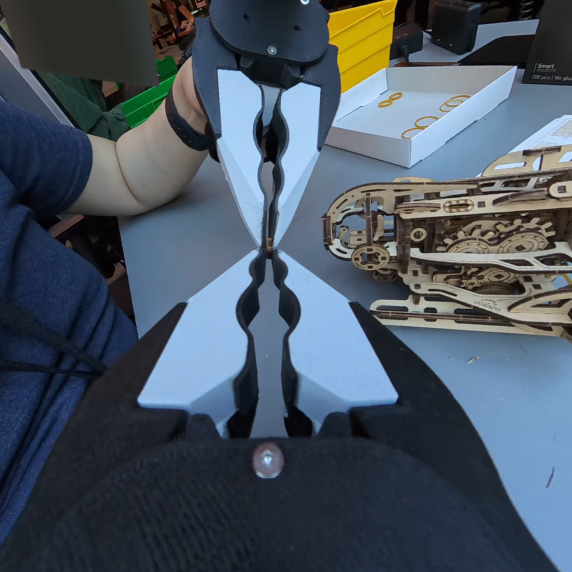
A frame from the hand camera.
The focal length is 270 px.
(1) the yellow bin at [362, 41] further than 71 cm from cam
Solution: No
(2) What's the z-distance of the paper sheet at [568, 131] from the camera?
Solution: Depth: 25.8 cm.
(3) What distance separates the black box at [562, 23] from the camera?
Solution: It's about 28.2 cm away.
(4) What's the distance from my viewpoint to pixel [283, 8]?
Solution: About 15.2 cm.
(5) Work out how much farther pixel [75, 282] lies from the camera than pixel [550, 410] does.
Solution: Just about 10.9 cm.
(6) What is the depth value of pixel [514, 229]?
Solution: Roughly 14.2 cm.
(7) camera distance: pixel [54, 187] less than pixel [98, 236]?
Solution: Yes
